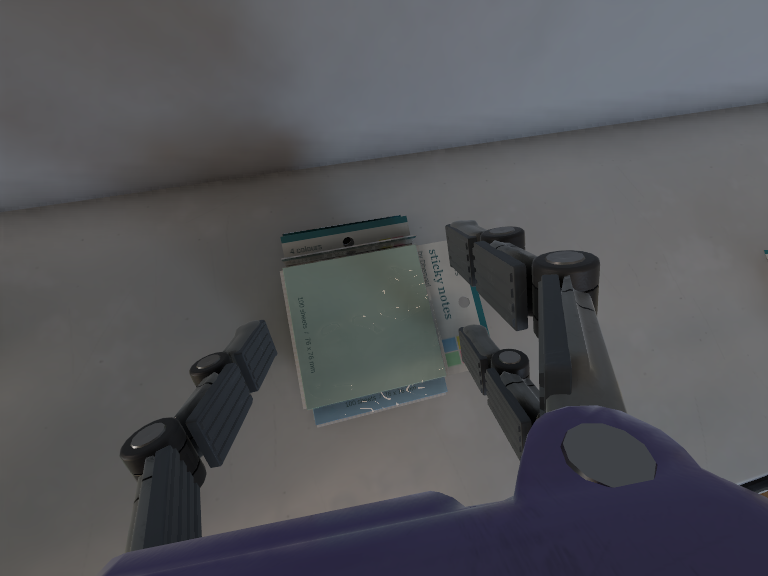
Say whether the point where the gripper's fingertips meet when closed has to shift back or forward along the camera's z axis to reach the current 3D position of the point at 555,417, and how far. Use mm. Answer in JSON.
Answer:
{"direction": "back", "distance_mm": 108}

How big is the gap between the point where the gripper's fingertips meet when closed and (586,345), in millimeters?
102

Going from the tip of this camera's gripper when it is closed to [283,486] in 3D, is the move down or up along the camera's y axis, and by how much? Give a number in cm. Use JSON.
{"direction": "down", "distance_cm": 11.5}

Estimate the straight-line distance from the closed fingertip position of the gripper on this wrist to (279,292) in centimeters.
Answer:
12.7

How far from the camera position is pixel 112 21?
147mm

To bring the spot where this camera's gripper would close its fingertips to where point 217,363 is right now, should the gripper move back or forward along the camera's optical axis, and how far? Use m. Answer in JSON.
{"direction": "back", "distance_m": 0.024}

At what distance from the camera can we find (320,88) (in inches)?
8.12

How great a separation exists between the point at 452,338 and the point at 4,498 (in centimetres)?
29.8

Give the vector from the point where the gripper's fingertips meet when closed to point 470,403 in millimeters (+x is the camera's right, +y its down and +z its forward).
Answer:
(75, 68, 95)

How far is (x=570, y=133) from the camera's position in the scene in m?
0.316

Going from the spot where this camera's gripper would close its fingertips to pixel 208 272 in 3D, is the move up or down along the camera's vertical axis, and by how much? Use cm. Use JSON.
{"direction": "up", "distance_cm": 3.2}

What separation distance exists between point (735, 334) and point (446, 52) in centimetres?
33.4

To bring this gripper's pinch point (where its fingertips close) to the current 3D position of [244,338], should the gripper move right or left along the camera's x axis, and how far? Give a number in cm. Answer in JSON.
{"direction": "left", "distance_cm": 5.1}

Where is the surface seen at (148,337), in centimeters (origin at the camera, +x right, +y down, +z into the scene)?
(-17.2, 3.6, 23.2)

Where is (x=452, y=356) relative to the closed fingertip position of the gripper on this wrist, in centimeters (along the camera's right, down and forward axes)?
(5.0, 2.0, 4.0)

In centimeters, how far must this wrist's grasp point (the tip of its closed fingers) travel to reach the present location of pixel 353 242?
8.8

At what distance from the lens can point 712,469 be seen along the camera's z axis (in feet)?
0.802

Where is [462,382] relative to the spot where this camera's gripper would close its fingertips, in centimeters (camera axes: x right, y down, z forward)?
(7.0, 5.3, 9.9)

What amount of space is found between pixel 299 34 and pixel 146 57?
8.0 centimetres

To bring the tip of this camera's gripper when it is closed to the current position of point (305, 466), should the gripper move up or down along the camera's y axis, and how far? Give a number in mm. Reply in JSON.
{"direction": "down", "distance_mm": 104}
